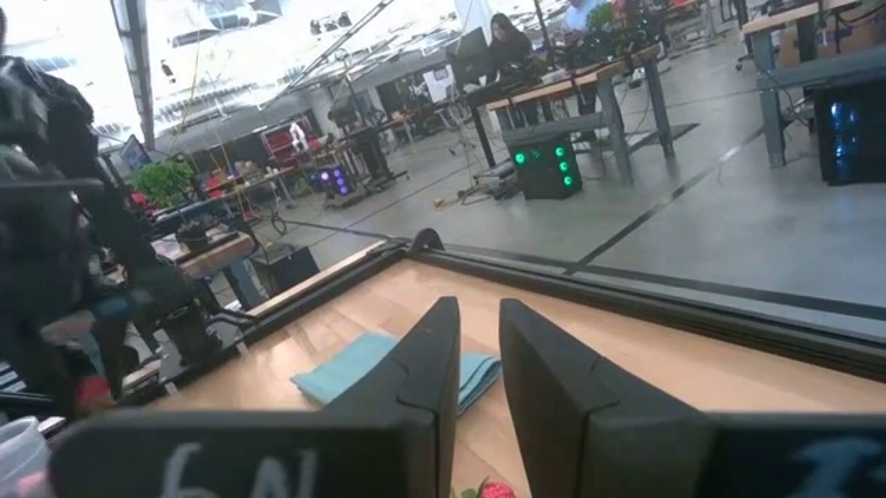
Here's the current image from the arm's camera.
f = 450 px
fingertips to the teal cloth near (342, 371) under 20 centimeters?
No.
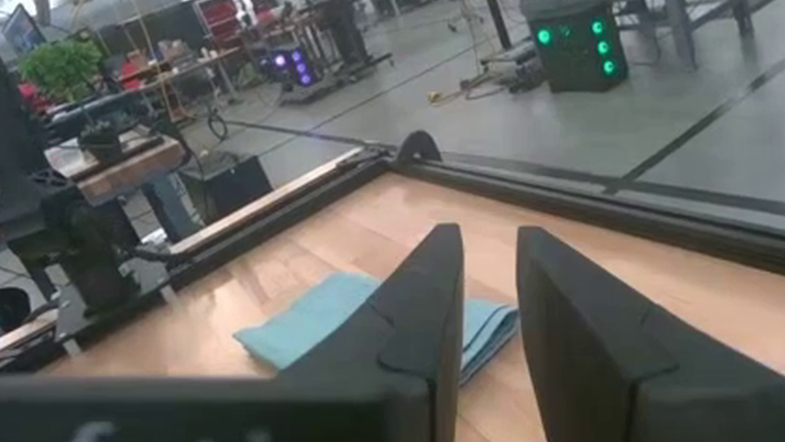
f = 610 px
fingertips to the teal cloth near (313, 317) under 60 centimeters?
Yes.
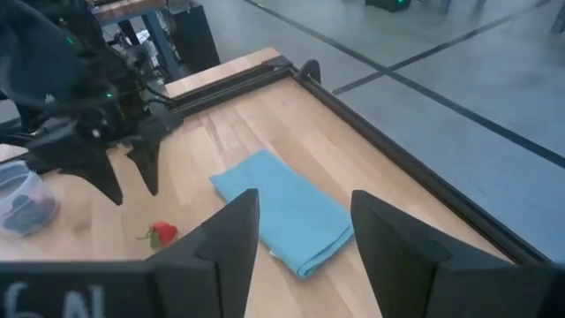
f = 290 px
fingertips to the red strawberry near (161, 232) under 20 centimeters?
No.
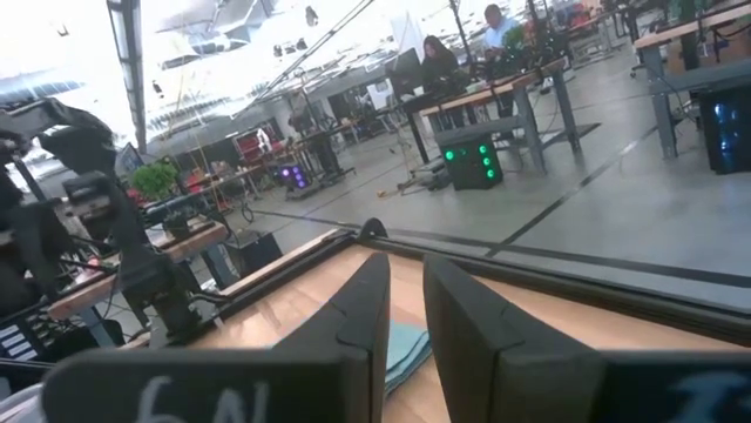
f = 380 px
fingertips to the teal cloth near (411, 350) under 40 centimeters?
Yes.
